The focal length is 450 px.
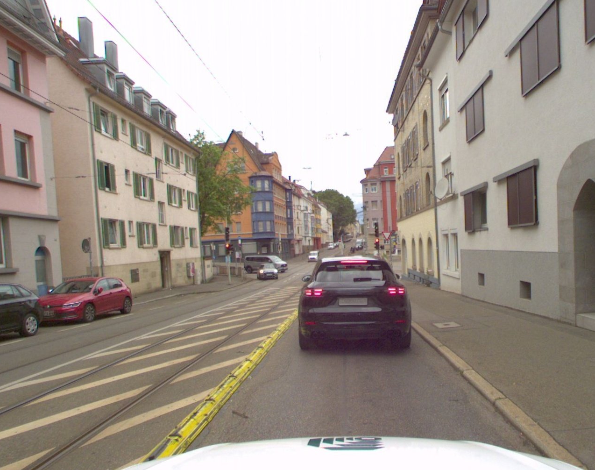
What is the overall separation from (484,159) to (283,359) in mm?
9151

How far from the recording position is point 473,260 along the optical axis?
14.4 m

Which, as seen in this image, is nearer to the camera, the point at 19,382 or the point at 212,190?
the point at 19,382

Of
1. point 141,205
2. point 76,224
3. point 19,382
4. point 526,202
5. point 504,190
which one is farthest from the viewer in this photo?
point 141,205

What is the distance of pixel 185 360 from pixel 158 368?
0.68 m

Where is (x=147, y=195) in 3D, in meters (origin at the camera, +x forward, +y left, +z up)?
(29.96, 9.31, 2.33)

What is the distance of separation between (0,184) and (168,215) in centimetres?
1553

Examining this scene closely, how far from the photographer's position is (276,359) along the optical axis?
7.26 meters

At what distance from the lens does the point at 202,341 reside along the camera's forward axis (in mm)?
9412

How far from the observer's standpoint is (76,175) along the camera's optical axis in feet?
76.8

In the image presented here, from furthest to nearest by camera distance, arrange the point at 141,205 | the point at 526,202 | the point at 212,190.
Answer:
the point at 212,190 > the point at 141,205 > the point at 526,202

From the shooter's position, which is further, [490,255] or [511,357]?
[490,255]

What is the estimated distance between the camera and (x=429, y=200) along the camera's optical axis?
2310cm

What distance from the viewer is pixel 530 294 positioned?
998 centimetres

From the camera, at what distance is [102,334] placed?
38.4ft

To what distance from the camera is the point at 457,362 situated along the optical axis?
612cm

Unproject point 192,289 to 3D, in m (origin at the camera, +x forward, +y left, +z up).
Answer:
(31.60, 7.01, -3.74)

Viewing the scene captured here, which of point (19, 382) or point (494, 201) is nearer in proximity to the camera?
point (19, 382)

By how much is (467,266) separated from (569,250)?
7.14 m

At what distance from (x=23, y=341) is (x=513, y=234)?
12114mm

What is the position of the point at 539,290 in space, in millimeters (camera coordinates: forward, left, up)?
(9405, -5315, -1202)

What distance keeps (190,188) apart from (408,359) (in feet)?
109

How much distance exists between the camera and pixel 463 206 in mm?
15413
